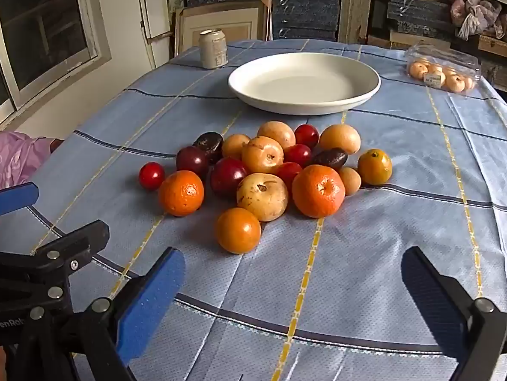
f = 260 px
Would the small red fruit seen at (152, 175) get closer to the centre if the camera's view shifted right? Format: JSON
Answer: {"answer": "no"}
Which side border of the image, right or left, has less space between it and the small red fruit seen at (152, 175)? Format: JSON
Answer: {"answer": "left"}
